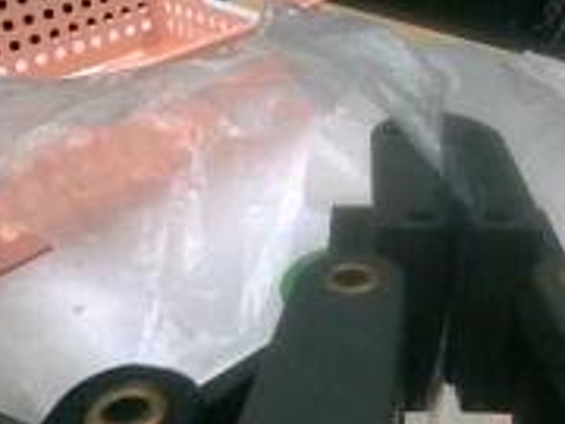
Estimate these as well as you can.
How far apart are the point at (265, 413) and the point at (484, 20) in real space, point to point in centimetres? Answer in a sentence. Measured point to point, the point at (265, 413) and the point at (484, 20) are 177 cm apart.
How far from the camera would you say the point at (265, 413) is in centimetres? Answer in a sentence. The distance from the camera to the point at (265, 413) is 6 cm.
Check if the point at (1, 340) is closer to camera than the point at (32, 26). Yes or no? yes
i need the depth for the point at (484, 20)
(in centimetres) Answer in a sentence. The depth of the point at (484, 20) is 167 cm.
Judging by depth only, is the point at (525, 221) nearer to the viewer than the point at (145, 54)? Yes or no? yes
